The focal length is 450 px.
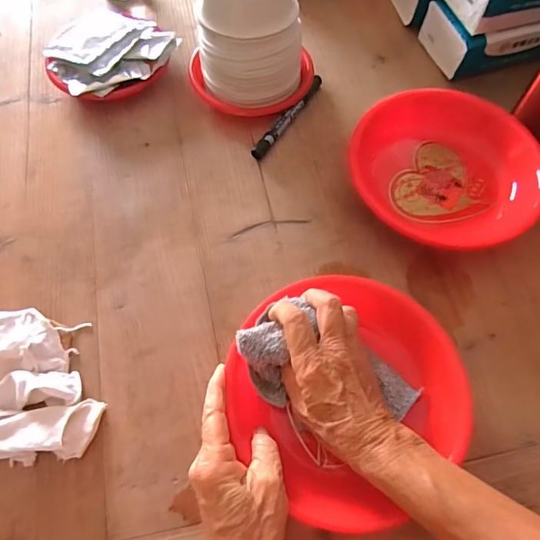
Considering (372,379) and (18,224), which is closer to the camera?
(372,379)

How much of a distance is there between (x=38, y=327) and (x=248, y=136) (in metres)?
0.293

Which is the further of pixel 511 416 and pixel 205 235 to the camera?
pixel 205 235

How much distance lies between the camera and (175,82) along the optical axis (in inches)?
21.02

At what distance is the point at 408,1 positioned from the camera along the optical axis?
0.580m

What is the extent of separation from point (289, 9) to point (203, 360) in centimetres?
36.1

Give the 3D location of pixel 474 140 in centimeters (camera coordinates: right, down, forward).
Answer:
(21.1, -13.4, 46.6)

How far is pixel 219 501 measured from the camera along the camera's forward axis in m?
0.297

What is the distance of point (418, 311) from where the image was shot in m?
0.384

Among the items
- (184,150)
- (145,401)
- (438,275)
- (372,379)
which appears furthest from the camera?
(184,150)

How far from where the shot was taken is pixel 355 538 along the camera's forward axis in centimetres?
34.0

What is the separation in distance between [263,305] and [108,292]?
0.154 m

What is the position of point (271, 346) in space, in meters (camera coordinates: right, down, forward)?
(0.001, 0.060, 0.355)

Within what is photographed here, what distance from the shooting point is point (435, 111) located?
0.454m

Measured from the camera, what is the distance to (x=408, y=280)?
0.435 m

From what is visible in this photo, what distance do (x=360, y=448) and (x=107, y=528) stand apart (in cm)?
20.5

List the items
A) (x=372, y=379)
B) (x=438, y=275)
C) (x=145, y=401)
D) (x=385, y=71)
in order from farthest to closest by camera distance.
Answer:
1. (x=385, y=71)
2. (x=438, y=275)
3. (x=145, y=401)
4. (x=372, y=379)

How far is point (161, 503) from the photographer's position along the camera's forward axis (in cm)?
35.4

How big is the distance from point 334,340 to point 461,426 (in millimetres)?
119

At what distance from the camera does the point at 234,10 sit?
449 mm

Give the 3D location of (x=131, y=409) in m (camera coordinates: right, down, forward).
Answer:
(-0.117, 0.118, 0.383)

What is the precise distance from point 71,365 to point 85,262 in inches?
4.03

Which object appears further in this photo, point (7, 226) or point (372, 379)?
point (7, 226)
